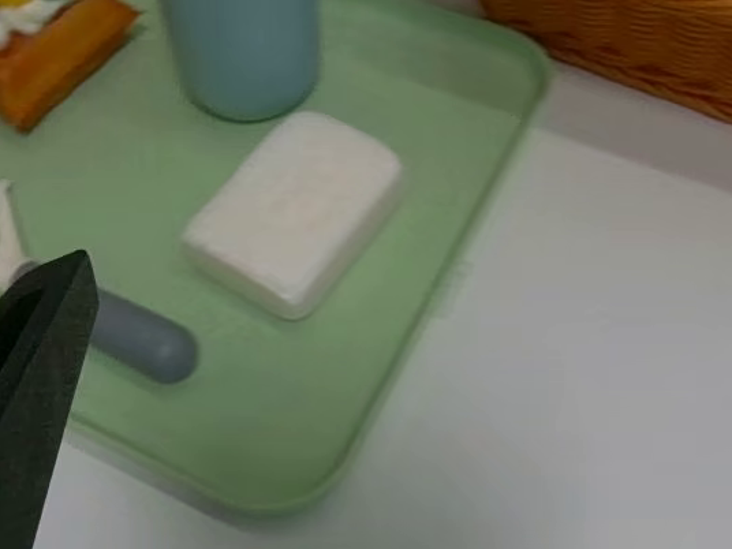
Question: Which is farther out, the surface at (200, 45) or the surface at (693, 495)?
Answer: The surface at (200, 45).

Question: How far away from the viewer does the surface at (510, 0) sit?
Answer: 41.5 centimeters.

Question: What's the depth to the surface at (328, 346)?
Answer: 35.1 centimeters.

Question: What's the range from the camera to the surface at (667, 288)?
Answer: 36.5 centimeters.

